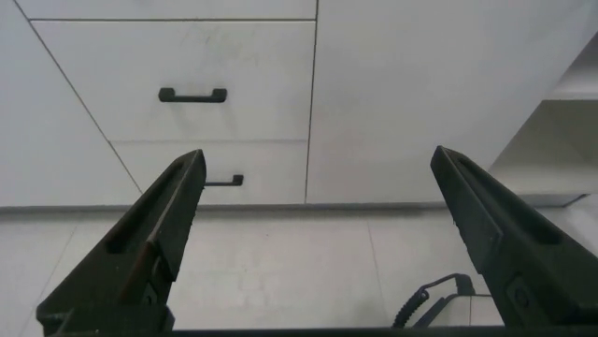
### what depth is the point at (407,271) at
73.1 centimeters

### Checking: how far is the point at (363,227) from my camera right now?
79.0 centimeters

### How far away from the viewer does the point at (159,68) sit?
46.0 centimeters

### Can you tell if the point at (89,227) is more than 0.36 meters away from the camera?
yes

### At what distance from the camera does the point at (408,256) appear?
74.8 centimeters

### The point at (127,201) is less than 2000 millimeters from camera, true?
yes

